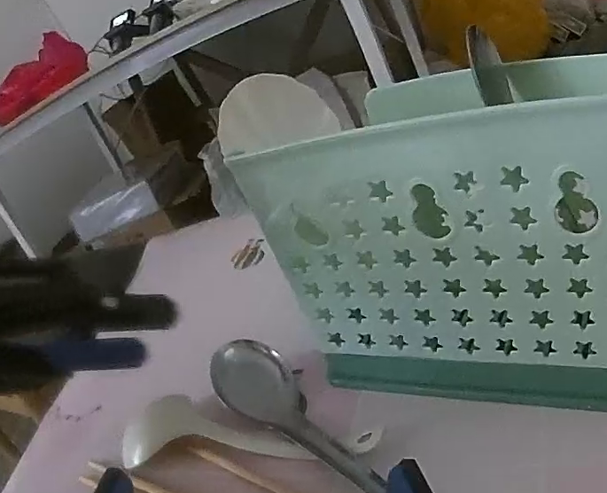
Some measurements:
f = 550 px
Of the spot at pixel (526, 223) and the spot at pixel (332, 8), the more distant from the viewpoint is the spot at pixel (332, 8).
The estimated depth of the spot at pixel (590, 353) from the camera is 0.216 m.
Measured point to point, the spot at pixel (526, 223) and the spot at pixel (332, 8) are 1.846 m apart.
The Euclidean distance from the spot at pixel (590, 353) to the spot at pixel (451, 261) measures 0.077 m.
